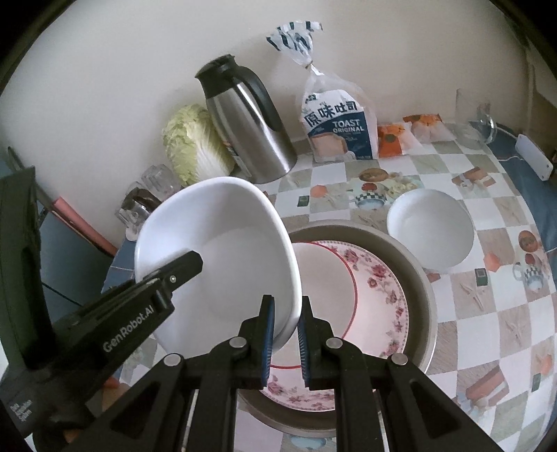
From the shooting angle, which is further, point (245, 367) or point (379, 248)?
point (379, 248)

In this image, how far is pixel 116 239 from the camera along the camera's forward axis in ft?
3.878

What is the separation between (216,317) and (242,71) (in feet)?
1.083

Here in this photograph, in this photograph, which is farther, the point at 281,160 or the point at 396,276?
the point at 281,160

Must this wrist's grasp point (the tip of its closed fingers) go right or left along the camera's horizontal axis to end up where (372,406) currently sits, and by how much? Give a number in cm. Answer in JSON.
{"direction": "right", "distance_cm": 2.5}

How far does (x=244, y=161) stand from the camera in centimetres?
40.2

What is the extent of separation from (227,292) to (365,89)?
486mm

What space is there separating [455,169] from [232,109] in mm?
419

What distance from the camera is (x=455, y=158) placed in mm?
286

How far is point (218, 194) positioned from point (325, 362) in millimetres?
112

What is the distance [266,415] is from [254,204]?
187mm

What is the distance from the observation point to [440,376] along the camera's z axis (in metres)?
0.153

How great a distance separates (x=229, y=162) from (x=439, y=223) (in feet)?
1.441

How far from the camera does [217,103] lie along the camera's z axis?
1.013ft

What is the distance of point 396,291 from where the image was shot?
182 millimetres

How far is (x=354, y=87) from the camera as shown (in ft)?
0.900

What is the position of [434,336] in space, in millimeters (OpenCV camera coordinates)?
(135, 81, 142)

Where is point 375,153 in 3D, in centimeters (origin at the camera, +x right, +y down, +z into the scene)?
(17.4, -17.1, 34.7)

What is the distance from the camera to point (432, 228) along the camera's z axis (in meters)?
0.224

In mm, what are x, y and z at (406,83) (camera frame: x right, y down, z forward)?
(276, -359, 310)

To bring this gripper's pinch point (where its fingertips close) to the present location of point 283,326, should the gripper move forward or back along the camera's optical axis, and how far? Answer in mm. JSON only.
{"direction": "back", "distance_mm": 28}

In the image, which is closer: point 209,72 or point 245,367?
point 245,367

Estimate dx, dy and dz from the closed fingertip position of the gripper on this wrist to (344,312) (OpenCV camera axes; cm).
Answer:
(4.6, 1.5, 2.3)

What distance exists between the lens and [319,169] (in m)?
0.397

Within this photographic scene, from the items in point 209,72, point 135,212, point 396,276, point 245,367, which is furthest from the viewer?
point 135,212

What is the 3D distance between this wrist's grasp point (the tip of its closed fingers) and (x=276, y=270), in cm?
2.2

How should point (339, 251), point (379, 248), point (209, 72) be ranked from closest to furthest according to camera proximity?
point (379, 248) → point (339, 251) → point (209, 72)
